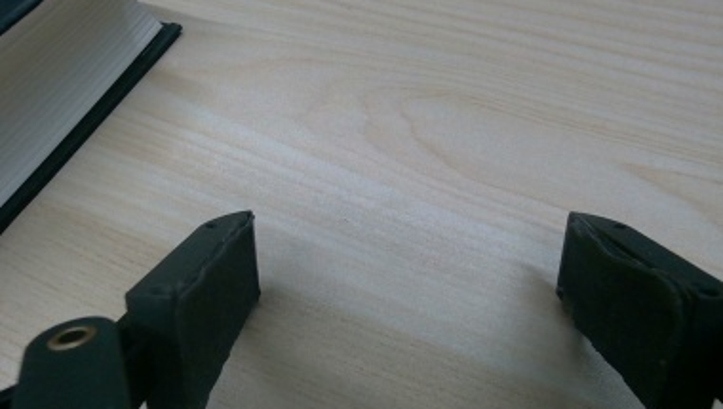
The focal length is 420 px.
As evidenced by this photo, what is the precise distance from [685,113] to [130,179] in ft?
0.571

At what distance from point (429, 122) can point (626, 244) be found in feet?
0.237

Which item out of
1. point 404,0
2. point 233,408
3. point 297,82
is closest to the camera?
point 233,408

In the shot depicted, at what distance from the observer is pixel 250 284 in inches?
3.41

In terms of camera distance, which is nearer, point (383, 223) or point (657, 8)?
point (383, 223)

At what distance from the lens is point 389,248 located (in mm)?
109

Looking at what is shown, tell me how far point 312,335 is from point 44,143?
98mm

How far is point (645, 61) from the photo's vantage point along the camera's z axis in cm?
14.2

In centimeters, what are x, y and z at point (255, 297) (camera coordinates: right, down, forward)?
(-2.5, 2.2, 9.9)

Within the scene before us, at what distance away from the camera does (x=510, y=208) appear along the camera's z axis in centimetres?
11.4

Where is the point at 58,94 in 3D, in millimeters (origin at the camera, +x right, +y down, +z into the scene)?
(-89, -32, 123)

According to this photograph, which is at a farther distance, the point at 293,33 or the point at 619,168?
the point at 293,33

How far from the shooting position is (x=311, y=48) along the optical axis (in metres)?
0.149

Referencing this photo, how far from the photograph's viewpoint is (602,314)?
7.4 cm

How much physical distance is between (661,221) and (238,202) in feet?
0.385

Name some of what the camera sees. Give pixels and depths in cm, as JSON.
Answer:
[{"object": "black book", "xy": [35, 96], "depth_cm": 11.7}]

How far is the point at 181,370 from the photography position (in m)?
0.062

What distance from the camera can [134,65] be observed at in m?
0.144
